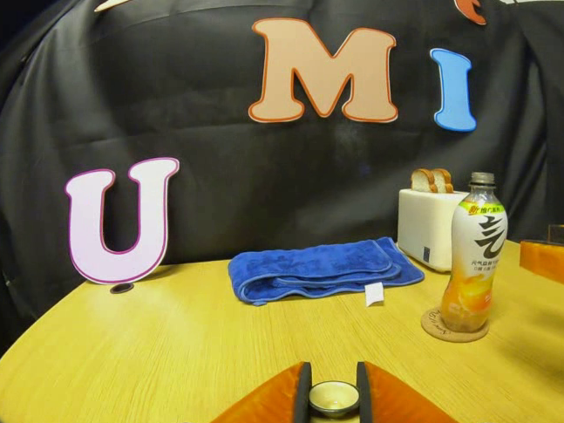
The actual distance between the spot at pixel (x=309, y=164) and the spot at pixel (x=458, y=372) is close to 572 millimeters.
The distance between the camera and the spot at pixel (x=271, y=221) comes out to 685 millimeters.
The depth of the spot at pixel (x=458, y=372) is 187 millimeters.
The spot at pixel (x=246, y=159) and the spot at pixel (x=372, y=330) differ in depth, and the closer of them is the spot at pixel (x=372, y=330).
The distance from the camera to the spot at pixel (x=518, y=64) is 618 millimeters.
